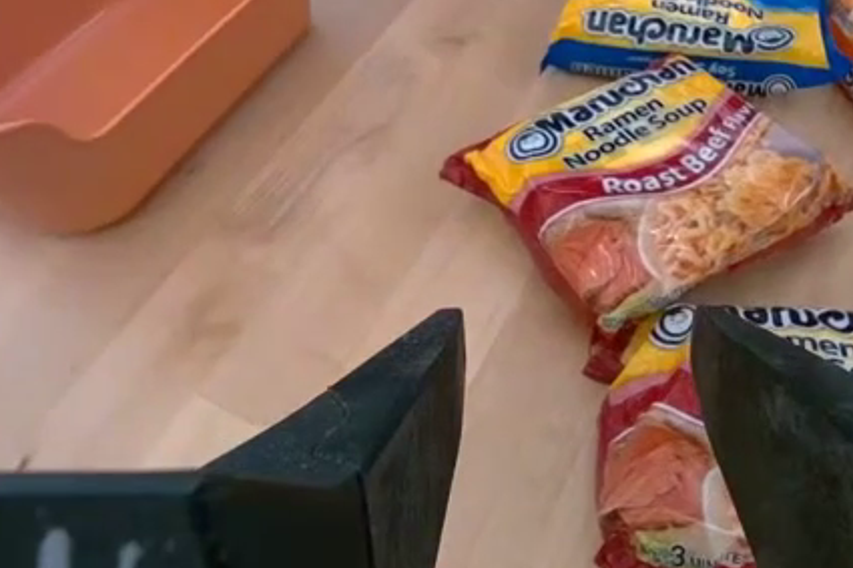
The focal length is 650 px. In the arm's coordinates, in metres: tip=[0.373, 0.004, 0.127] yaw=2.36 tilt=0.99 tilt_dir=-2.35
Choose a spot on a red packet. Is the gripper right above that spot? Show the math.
Red packet: at (661, 466)
Spot straight below the gripper: (552, 525)
Error right in the image ≈ 0.028 m
Error up in the image ≈ 0.003 m
Image right, in the arm's axes = (cos(yaw), sin(yaw)) = (cos(2.36), sin(2.36)) = (-0.710, 0.704)
Image up, in the arm's axes = (-sin(yaw), cos(yaw)) = (-0.704, -0.710)
Move = error right × image right + error up × image up = 0.028 × (-0.710, 0.704) + 0.003 × (-0.704, -0.710) = (-0.022, 0.018) m
Target = tip + move = (0.373, 0.004) + (-0.022, 0.018) = (0.351, 0.022) m
Distance to move = √((-0.022)² + 0.018²) = 0.028 m
Lined up (within 0.02 m)? 0.028 ≥ 0.02, so no
